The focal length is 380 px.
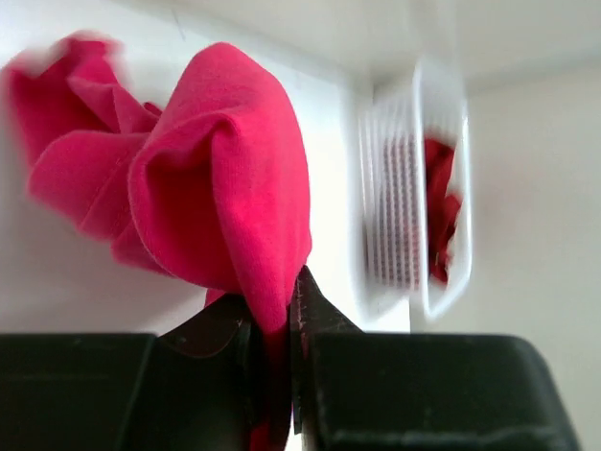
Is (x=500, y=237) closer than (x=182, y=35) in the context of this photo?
No

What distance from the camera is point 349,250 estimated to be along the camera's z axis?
0.543m

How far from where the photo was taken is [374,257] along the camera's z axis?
577 millimetres

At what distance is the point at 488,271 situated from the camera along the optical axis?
2.298 feet

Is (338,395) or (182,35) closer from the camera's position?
(338,395)

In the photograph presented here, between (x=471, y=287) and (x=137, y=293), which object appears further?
(x=471, y=287)

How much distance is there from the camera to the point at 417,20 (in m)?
0.388

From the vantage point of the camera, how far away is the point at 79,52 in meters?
0.241

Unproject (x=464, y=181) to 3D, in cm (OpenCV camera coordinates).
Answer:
(29.9, -7.9, 69.0)

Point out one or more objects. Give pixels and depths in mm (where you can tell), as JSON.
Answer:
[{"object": "white lattice basket", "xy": [397, 216], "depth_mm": 541}, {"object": "magenta t-shirt", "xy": [219, 178]}, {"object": "dark red t-shirt", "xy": [437, 206], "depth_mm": 609}]

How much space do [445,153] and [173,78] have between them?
1.551 feet

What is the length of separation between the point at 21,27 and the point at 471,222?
0.697 metres

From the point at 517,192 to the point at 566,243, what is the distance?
0.370 feet

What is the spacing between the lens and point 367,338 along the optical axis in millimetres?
34

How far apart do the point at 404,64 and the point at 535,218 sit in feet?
1.199

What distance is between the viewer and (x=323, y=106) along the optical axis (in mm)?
489

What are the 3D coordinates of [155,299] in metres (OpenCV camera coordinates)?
(-0.114, 0.058, 0.292)

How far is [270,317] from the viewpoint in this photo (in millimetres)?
95
